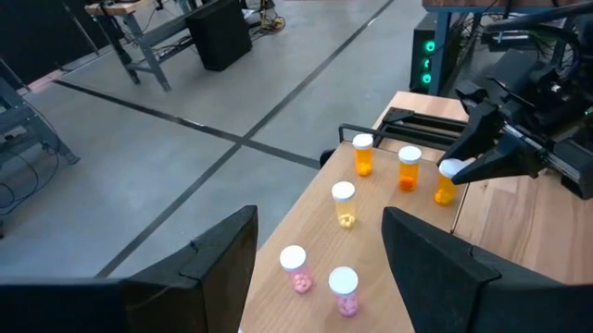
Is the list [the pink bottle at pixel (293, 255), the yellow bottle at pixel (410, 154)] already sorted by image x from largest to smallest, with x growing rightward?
no
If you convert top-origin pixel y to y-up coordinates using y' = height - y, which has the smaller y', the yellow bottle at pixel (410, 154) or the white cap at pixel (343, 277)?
the white cap
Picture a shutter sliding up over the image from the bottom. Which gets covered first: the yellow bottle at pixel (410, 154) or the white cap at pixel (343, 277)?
the white cap
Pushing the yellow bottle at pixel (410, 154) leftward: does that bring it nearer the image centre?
yes
